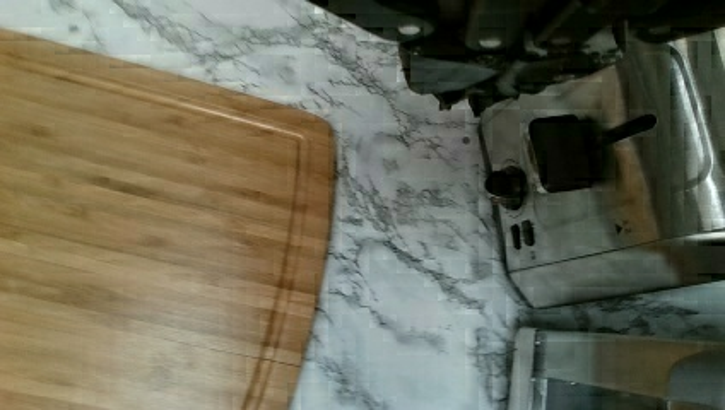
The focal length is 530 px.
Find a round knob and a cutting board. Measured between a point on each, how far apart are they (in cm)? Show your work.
Round knob: pixel (506, 180), depth ≈ 34.1 cm
Cutting board: pixel (166, 173), depth ≈ 34.1 cm
Offset across the image ≈ 22.0 cm
Depth offset = 34.1 - 34.1 = 0.0 cm
Total distance = sqrt(offset across the image^2 + depth offset^2) = sqrt(22.0^2 + 0.0^2) = 22.0 cm
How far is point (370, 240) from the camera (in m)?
0.375
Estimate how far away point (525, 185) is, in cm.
33.1
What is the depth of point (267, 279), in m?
0.338
